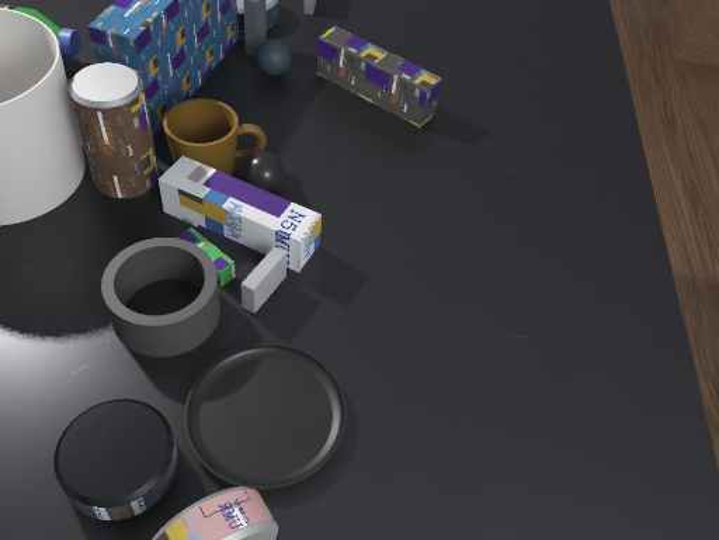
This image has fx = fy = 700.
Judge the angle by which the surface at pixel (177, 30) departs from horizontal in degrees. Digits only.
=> 90
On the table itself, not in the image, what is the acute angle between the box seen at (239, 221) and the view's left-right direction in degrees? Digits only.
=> 26
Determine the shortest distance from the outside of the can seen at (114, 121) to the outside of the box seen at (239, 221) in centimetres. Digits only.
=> 2.8
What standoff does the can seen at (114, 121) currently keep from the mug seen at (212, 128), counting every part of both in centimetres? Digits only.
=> 1.2
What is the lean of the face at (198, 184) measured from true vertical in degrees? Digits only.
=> 90
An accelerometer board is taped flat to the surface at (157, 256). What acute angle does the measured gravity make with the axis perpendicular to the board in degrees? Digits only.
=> 90
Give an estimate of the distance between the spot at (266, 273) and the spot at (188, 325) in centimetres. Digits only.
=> 8.4
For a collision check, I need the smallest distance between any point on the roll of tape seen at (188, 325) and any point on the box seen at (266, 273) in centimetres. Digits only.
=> 2.0
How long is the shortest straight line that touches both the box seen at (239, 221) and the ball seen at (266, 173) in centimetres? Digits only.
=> 2.2
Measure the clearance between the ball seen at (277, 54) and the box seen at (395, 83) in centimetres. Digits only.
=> 3.3
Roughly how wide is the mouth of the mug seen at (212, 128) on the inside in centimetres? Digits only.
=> 6.7
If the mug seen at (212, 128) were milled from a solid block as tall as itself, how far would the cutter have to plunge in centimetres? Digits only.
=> 5.8
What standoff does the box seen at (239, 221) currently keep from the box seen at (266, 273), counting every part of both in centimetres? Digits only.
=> 0.9
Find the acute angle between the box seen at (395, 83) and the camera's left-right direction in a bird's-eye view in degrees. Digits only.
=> 36
